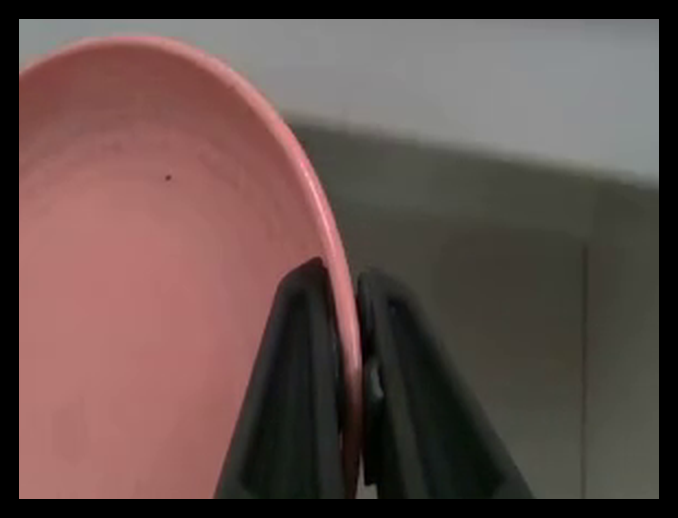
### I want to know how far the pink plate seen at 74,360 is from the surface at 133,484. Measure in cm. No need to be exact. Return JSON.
{"answer_cm": 3}

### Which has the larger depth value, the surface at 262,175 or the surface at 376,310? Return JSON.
{"answer": "surface at 262,175"}

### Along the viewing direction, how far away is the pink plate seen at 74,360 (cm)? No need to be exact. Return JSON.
{"answer_cm": 16}

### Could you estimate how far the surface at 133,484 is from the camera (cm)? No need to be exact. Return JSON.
{"answer_cm": 15}

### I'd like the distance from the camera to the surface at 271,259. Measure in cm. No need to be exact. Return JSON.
{"answer_cm": 14}

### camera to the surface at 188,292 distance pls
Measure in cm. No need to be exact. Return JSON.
{"answer_cm": 15}

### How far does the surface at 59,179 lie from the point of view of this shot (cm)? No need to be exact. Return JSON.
{"answer_cm": 17}

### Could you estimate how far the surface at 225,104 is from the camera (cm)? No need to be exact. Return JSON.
{"answer_cm": 14}

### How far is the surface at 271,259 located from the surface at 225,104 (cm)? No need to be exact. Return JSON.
{"answer_cm": 3}

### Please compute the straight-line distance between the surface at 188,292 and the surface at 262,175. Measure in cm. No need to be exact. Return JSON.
{"answer_cm": 3}

